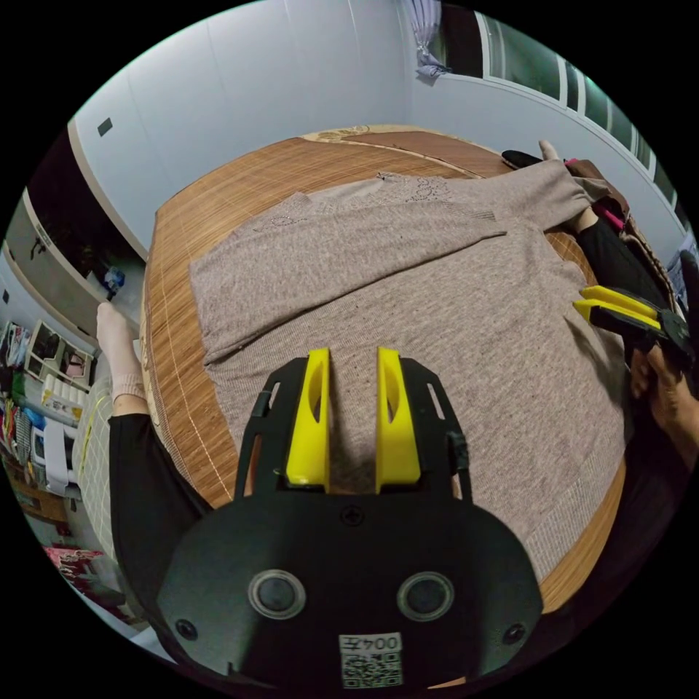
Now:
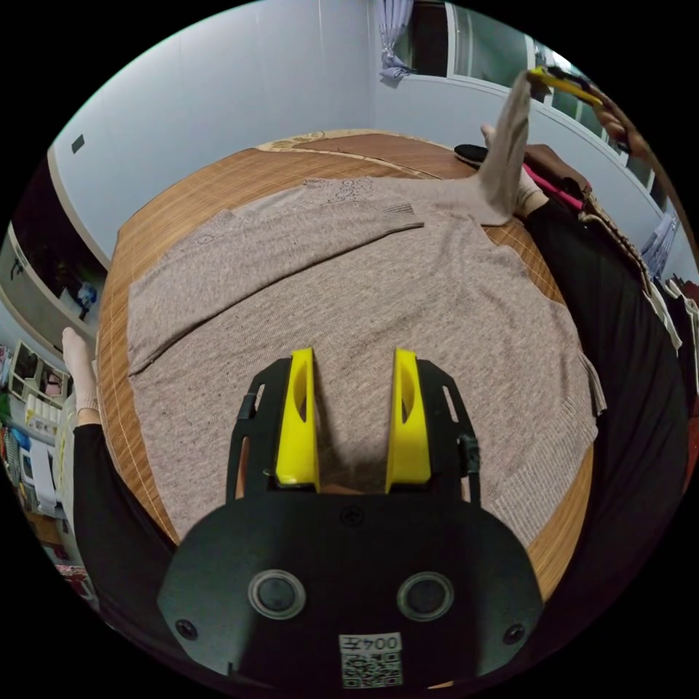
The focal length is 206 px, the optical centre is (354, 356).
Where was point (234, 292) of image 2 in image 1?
[346, 279]
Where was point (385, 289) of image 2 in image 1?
[494, 293]
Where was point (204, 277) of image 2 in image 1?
[300, 260]
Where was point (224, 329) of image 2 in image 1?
[343, 319]
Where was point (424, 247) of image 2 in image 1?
[512, 256]
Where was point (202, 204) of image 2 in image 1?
[261, 188]
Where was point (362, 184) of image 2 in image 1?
[437, 184]
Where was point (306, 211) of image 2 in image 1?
[395, 205]
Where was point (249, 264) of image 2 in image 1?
[354, 252]
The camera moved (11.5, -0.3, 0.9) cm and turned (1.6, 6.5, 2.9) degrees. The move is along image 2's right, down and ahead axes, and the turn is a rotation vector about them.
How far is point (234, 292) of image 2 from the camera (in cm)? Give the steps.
Match in image 1: (346, 279)
Lens distortion: too large to triangulate
Depth by eye: about 23.8 cm
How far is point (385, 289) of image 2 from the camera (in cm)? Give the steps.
Match in image 1: (494, 293)
Lens distortion: too large to triangulate
Depth by eye: about 23.8 cm
